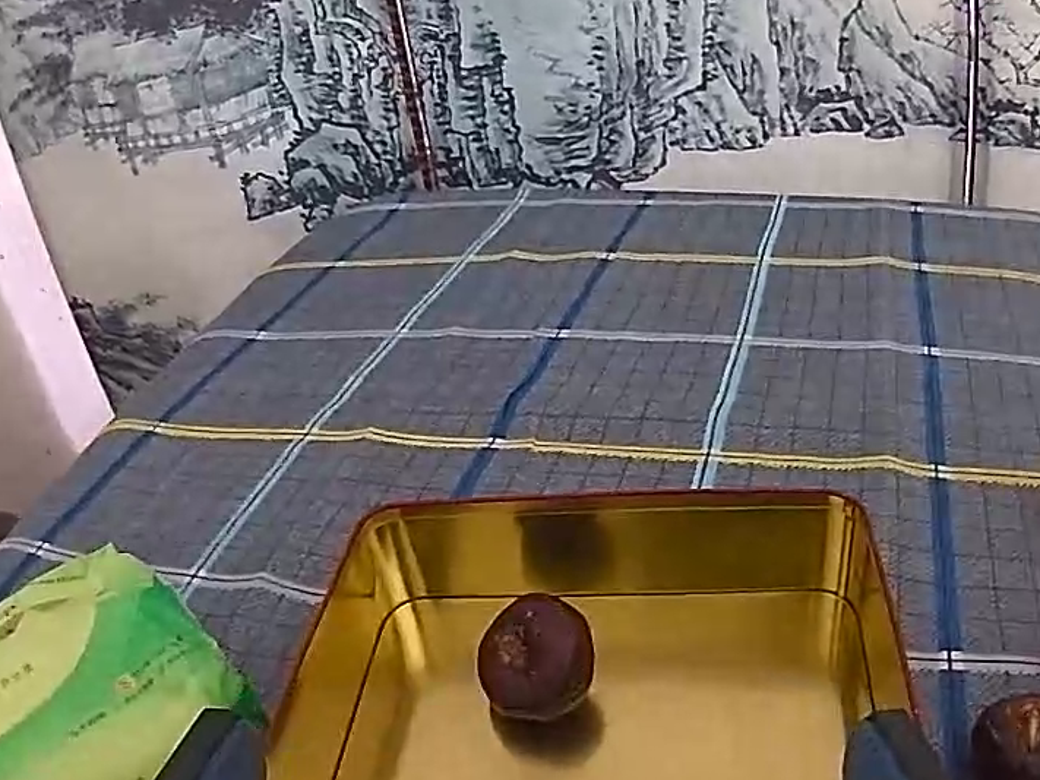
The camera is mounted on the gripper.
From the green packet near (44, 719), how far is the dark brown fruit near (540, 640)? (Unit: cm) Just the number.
16.1
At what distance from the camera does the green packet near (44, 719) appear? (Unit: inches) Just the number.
9.4
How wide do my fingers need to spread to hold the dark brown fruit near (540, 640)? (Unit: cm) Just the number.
3.9
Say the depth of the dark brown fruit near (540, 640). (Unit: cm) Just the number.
28.3
